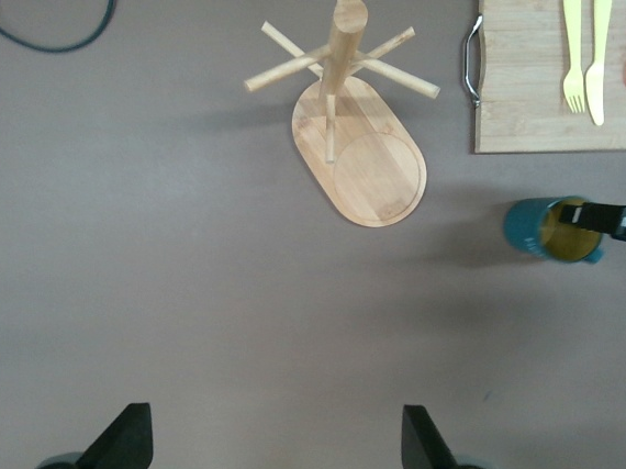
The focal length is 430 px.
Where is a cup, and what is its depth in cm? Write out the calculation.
Pixel: (535, 231)
Opposite edges: (553, 198), (553, 259)
Size in the image = 259 - 198 = 61 px
Actual size ≈ 7.8 cm
Distance = focal length * actual size / size in the image = 430 * 7.8 / 61 = 55.0 cm
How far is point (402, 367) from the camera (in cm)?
63.3
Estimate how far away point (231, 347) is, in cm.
62.7
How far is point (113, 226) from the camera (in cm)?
60.0
